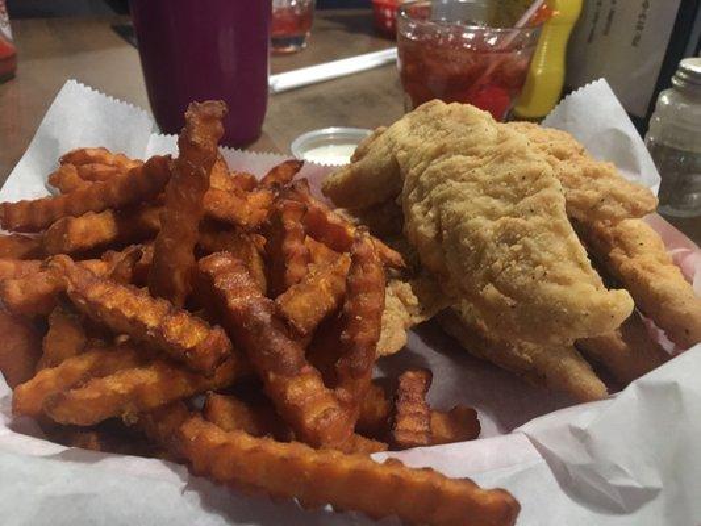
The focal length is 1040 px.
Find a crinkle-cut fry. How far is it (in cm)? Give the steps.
Location: (186, 203)
Endpoints: (165, 297), (209, 100)
Span in the image = √((209 − 165)² + (297 − 100)²) = 202 px
Real span ≈ 6.8 cm
Distance from the camera = focal length × real span / span in the image = 1040 × 6.8 / 202 = 35.0 cm
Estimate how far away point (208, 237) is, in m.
0.377
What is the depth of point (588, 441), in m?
0.330
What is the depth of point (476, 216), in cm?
37.3
